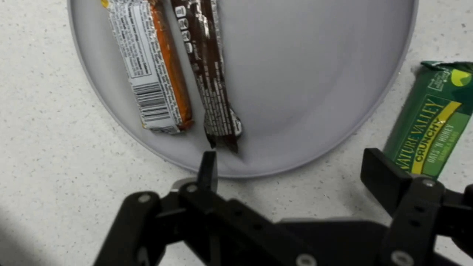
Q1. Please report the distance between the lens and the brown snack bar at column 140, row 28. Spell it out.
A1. One hundred ninety-nine millimetres.

